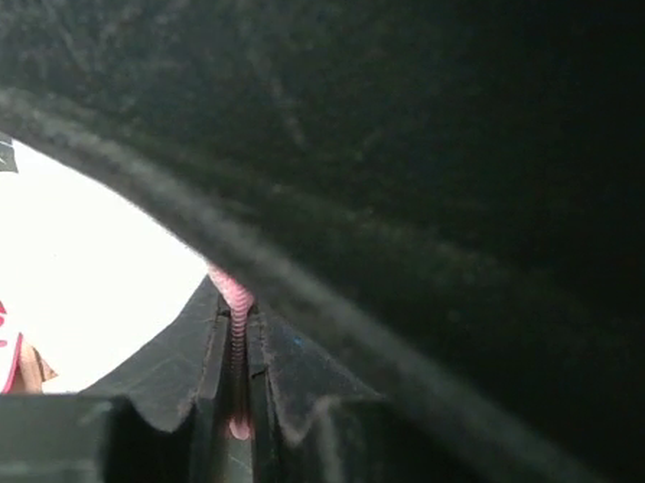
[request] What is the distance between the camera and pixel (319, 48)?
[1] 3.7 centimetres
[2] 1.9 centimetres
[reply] [1]
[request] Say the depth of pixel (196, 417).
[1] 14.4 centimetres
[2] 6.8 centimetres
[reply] [2]
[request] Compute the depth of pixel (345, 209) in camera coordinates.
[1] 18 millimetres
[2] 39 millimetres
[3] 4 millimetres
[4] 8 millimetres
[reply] [2]
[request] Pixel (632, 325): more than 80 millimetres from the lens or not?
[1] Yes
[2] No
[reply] [2]
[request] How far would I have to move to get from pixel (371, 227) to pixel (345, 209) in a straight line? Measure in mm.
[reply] 2 millimetres
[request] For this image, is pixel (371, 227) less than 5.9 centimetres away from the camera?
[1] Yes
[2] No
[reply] [1]
